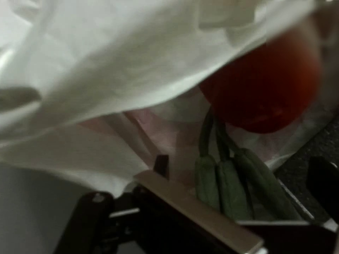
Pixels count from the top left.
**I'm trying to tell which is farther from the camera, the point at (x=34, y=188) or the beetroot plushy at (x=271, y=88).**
That would be the point at (x=34, y=188).

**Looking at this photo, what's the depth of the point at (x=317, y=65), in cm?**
13.9 cm from the camera.

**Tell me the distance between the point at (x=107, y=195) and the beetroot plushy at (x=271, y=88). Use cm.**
About 9.9 cm.

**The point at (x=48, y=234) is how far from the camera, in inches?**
I'd say 12.1 in.

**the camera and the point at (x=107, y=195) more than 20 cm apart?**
no

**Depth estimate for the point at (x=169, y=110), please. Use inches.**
It's 8.7 in away.

